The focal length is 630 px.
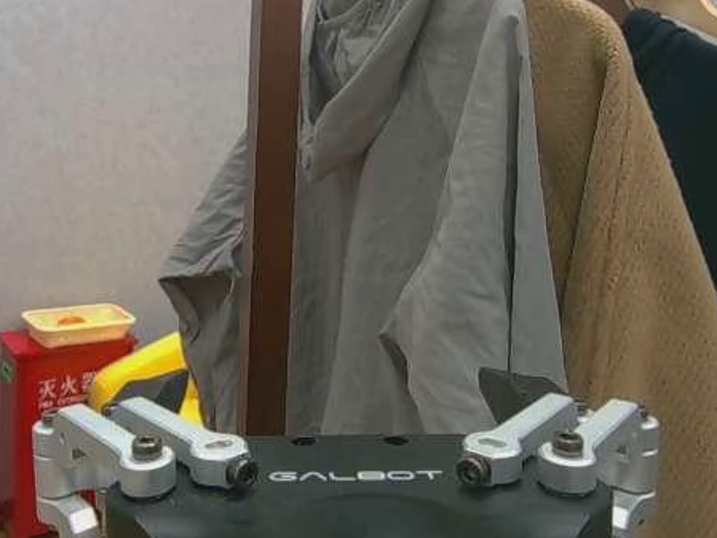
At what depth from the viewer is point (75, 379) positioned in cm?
171.4

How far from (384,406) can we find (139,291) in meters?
1.777

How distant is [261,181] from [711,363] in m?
0.343

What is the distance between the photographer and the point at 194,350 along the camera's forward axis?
28.23 inches

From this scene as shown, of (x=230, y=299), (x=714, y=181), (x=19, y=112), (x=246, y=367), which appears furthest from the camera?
(x=19, y=112)

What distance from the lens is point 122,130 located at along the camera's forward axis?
6.380ft

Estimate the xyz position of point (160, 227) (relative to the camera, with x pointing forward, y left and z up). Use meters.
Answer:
(2.082, 0.673, 0.141)

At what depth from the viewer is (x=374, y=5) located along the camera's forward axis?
17.68 inches

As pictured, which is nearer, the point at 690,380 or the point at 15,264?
the point at 690,380

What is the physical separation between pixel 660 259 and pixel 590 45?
140mm

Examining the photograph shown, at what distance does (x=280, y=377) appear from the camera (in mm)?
548

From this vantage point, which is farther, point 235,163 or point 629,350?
point 235,163

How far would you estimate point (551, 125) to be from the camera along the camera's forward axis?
1.362 ft

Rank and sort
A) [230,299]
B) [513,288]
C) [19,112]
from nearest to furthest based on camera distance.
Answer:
[513,288], [230,299], [19,112]

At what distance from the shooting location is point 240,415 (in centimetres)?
54.4

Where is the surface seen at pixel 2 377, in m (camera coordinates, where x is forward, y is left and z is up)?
(1.722, 1.016, -0.311)

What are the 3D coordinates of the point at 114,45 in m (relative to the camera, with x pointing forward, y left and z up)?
(1.889, 0.771, 0.707)

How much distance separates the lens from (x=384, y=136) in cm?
46.0

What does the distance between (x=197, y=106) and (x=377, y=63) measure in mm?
1824

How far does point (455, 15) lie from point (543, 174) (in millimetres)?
118

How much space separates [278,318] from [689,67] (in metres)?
0.380

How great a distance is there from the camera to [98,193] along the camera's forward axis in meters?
1.921

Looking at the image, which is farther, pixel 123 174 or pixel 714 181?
pixel 123 174
